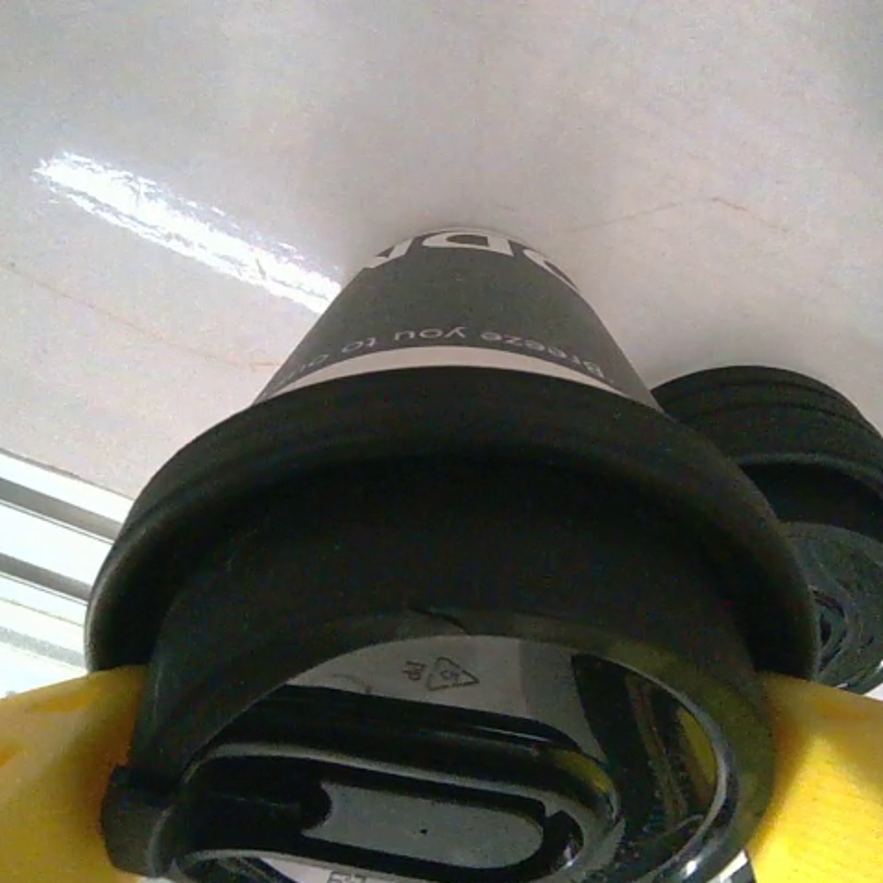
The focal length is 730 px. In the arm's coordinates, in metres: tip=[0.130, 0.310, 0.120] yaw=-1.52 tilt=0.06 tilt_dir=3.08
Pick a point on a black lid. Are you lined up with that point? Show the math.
Black lid: pixel (444, 536)
Where the gripper would land: (450, 703)
Offset right in the picture ~ 0.000 m
Offset up in the picture ~ 0.033 m
Picture right, in the arm's axes = (cos(yaw), sin(yaw)) = (cos(-1.52), sin(-1.52)) = (0.051, -0.999)
Picture up, in the arm's axes = (-sin(yaw), cos(yaw)) = (0.999, 0.051)
Move = offset right * picture right + offset up * picture up = 0.000 * (0.051, -0.999) + 0.033 * (0.999, 0.051) = (0.033, 0.002) m
New position = tip + move = (0.130, 0.310) + (0.033, 0.002) = (0.163, 0.312) m
Length of the move = sqrt(0.033**2 + 0.002**2) = 0.033 m
Lined up (within 0.02 m)? 0.033 >= 0.02, so no
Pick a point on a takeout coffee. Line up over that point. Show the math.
Takeout coffee: pixel (462, 340)
Where the gripper would land: (450, 703)
Offset right in the picture ~ 0.001 m
Offset up in the picture ~ 0.040 m
Picture right, in the arm's axes = (cos(yaw), sin(yaw)) = (cos(-1.52), sin(-1.52)) = (0.051, -0.999)
Picture up, in the arm's axes = (-sin(yaw), cos(yaw)) = (0.999, 0.051)
Move = offset right * picture right + offset up * picture up = 0.001 * (0.051, -0.999) + 0.040 * (0.999, 0.051) = (0.040, 0.001) m
New position = tip + move = (0.130, 0.310) + (0.040, 0.001) = (0.170, 0.311) m
Length of the move = sqrt(0.040**2 + 0.001**2) = 0.040 m
Lined up before moving (within 0.02 m)? 0.040 >= 0.02, so no
